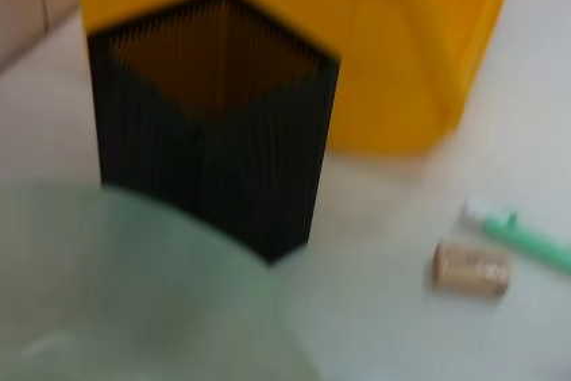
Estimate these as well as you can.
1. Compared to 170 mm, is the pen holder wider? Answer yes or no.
no
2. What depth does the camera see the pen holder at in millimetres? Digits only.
290
